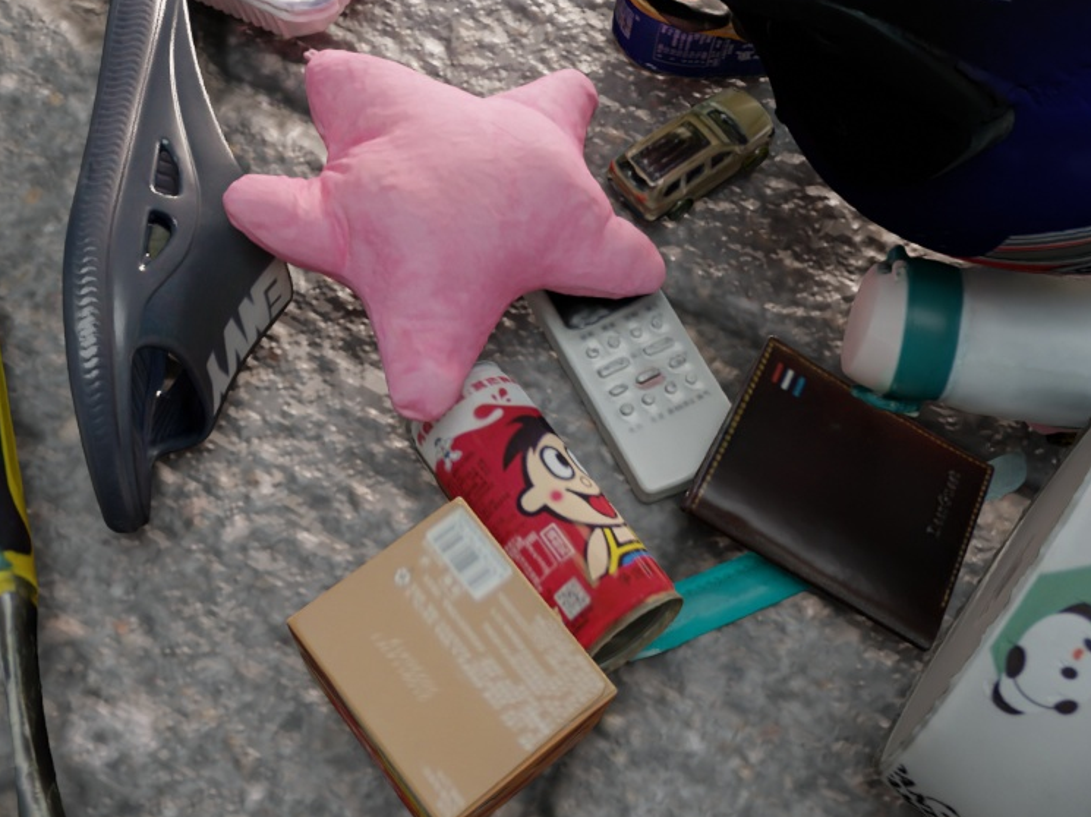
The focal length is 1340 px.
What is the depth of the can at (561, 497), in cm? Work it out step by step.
Opposite edges: (455, 404), (648, 643)
Physical size across the view: about 12.7 cm
Size in pixels = sqrt((648 - 455)^2 + (643 - 404)^2) = 307 px
Depth = focal length * physical size / size in pixels = 1340 * 12.7 / 307 = 55.4 cm
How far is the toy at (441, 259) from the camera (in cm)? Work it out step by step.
Opposite edges: (274, 257), (584, 73)
Physical size across the view: about 15.7 cm
Size in pixels = sqrt((584 - 274)^2 + (257 - 73)^2) = 360 px
Depth = focal length * physical size / size in pixels = 1340 * 15.7 / 360 = 58.4 cm
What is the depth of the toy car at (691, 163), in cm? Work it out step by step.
Opposite edges: (621, 199), (766, 109)
Physical size across the view: about 8.4 cm
Size in pixels = sqrt((766 - 621)^2 + (199 - 109)^2) = 171 px
Depth = focal length * physical size / size in pixels = 1340 * 8.4 / 171 = 65.8 cm
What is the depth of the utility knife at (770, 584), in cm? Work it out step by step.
Opposite edges: (637, 654), (1019, 486)
Physical size across the view: about 18.4 cm
Size in pixels = sqrt((1019 - 637)^2 + (654 - 486)^2) = 417 px
Depth = focal length * physical size / size in pixels = 1340 * 18.4 / 417 = 59.1 cm
